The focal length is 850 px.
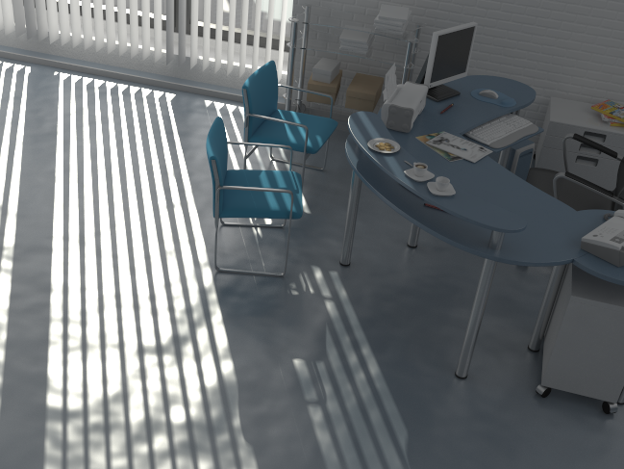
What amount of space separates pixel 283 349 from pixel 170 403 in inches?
26.4

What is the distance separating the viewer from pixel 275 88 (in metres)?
5.60

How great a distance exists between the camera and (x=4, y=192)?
5.24m

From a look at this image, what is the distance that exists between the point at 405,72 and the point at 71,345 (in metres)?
2.97

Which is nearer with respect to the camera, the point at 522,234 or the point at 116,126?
the point at 522,234

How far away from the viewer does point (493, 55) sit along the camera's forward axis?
6.09 metres

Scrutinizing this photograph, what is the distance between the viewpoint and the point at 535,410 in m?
4.03

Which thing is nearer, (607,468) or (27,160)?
(607,468)

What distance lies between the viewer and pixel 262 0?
6.90 meters

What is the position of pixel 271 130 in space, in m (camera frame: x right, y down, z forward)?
(-0.26, -0.65, 5.40)

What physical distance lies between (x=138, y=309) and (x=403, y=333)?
1378 mm

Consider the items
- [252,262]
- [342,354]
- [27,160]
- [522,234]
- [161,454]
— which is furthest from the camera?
[27,160]

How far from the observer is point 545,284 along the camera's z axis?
494cm

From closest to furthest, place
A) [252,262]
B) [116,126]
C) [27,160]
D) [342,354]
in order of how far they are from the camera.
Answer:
[342,354] < [252,262] < [27,160] < [116,126]

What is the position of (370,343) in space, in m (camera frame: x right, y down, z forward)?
(0.30, 0.55, 4.34)

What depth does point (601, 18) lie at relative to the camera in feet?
19.0

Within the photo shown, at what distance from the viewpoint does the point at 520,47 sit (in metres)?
6.02

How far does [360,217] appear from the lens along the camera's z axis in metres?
5.39

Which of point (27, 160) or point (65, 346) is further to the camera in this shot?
point (27, 160)

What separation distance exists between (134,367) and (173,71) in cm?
355

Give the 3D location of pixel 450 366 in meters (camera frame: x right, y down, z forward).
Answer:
(0.69, 0.66, 4.24)

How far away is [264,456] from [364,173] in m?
1.48

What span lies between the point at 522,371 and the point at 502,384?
167 mm
